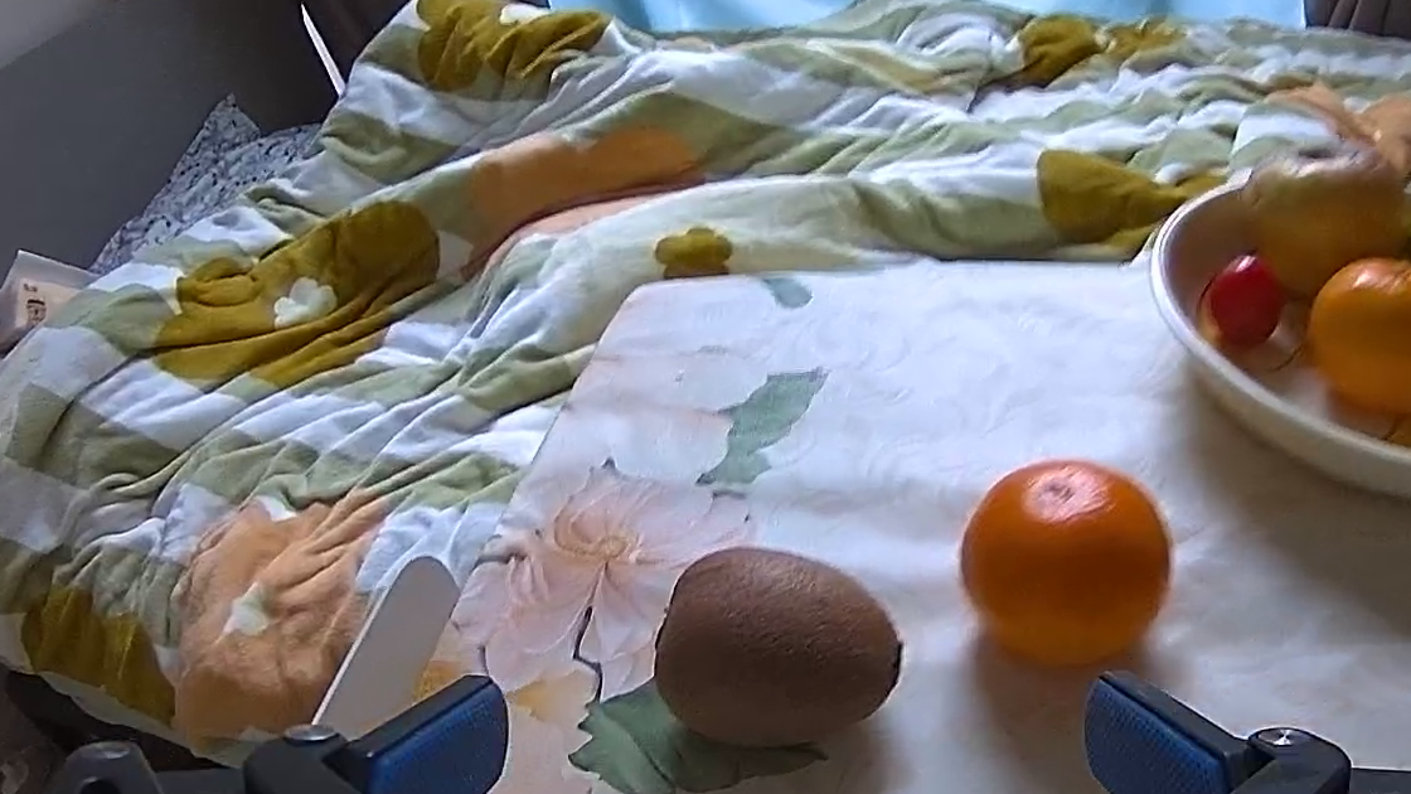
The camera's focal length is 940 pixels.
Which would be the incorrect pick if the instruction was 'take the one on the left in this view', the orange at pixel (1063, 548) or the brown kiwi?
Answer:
The orange
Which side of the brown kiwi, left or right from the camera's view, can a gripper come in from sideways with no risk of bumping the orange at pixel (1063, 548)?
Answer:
Left
